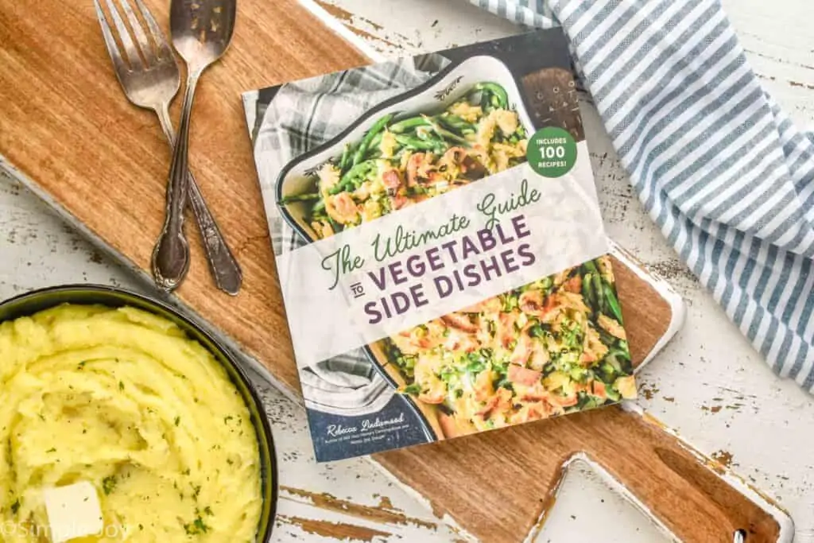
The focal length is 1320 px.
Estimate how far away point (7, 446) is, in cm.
75.5
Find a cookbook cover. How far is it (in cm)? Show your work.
Position in the image: (439, 244)
Edges: (403, 59), (478, 430)
Size in pixels = sqrt((478 - 403)^2 + (430 - 59)^2) = 379 px
Physical size ≈ 23.3 cm
Depth = focal length * physical size / size in pixels = 1320 * 23.3 / 379 = 81.2 cm
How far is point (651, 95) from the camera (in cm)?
81.9
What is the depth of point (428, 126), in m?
0.815
